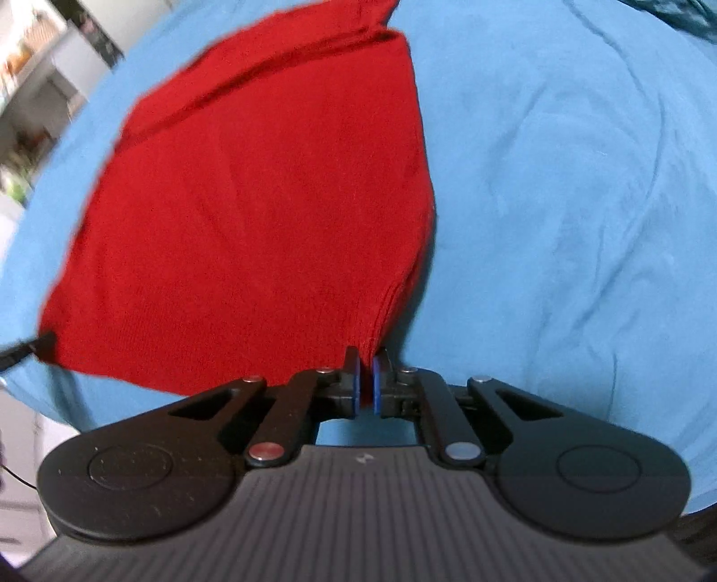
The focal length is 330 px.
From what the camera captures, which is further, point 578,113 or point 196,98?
point 196,98

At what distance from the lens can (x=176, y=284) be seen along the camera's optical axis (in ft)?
0.77

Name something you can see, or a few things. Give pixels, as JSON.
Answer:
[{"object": "blue cover", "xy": [582, 178]}]

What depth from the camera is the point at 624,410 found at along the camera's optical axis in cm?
14.0

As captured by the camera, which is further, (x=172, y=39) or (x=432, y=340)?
(x=172, y=39)

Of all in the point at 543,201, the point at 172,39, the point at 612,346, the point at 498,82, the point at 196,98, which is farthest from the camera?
the point at 172,39

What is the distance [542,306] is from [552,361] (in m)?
0.03

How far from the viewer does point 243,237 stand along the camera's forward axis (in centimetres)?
23.3

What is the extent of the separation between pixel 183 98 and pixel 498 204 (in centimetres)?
43.6

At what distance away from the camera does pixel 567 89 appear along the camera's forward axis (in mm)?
242

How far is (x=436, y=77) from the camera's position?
277 mm

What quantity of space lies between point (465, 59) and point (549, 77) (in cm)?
9.3

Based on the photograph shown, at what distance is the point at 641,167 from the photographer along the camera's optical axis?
0.566 ft

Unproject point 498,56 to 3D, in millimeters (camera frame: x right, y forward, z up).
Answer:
(145, 278, 261)

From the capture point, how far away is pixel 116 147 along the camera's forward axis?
362 millimetres

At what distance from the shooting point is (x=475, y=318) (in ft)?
0.60

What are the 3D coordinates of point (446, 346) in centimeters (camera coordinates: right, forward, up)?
(4.4, 18.0, -2.9)

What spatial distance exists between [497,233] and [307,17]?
0.47m
